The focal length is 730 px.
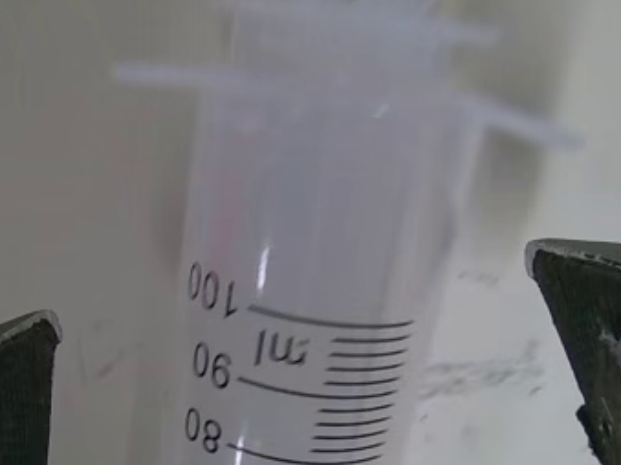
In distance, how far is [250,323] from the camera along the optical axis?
3.65 inches

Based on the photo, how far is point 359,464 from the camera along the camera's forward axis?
0.102m

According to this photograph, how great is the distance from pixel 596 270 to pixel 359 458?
0.040m

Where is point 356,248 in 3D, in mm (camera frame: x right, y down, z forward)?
(6, 2, 93)

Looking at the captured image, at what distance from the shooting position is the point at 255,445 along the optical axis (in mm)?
96

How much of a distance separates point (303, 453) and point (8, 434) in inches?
1.54

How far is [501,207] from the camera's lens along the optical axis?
12.0 cm

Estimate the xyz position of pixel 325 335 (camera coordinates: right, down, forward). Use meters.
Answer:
(0.002, 0.013, 0.093)

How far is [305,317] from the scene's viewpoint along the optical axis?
0.092 m

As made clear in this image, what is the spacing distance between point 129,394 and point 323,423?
4.3cm

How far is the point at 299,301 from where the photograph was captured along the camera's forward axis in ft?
0.301

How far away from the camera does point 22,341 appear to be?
0.090m

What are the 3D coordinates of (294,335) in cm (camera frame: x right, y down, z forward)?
(-0.2, 1.3, 9.2)

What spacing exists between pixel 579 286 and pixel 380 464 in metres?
0.038

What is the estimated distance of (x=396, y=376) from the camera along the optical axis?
0.102 meters

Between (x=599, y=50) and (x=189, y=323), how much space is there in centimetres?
7.4

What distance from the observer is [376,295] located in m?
0.096
